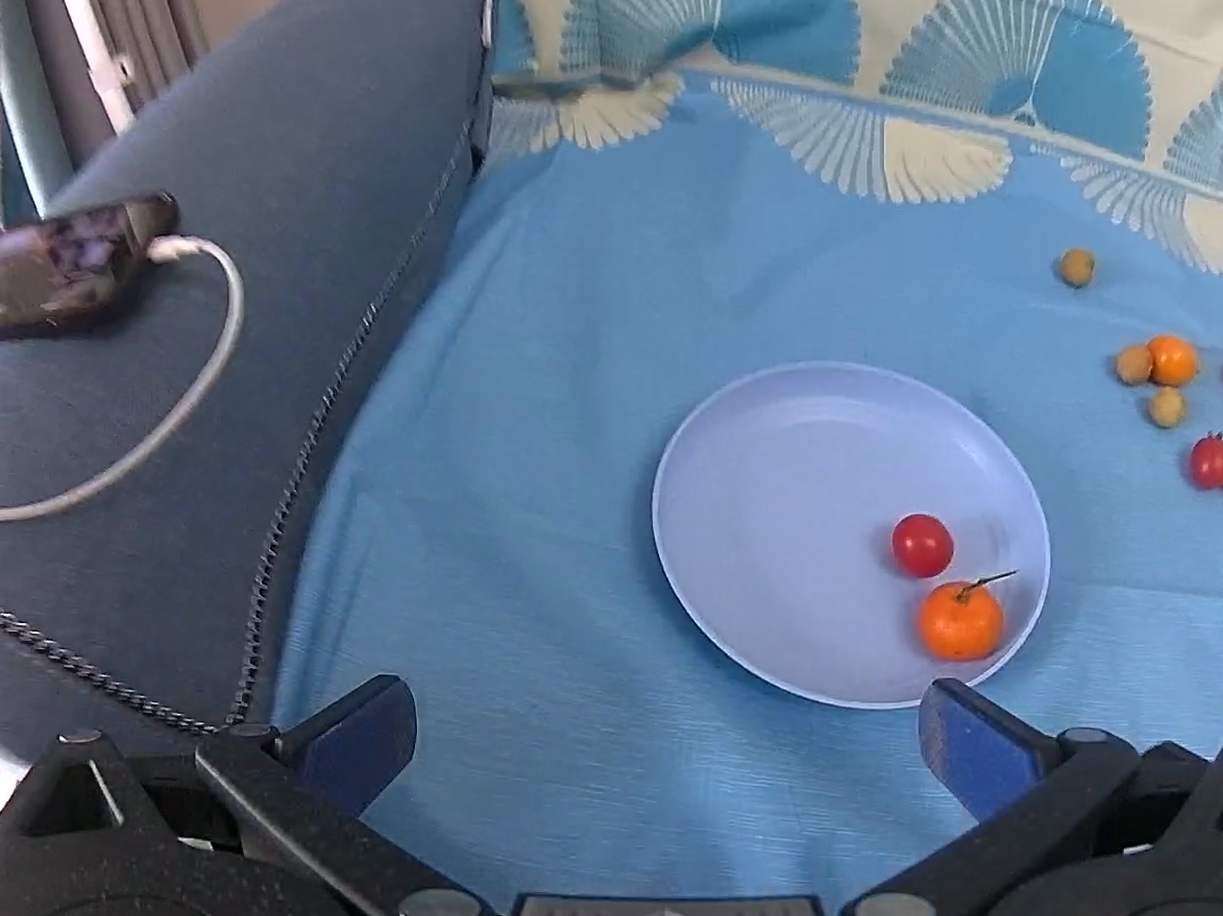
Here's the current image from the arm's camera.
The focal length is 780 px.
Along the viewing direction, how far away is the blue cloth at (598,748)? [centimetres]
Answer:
31.4
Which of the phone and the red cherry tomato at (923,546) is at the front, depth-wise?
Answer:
phone
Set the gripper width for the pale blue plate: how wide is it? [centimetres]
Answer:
19.8
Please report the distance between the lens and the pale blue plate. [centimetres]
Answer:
39.3
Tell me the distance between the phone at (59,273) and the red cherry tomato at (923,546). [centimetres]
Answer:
40.8
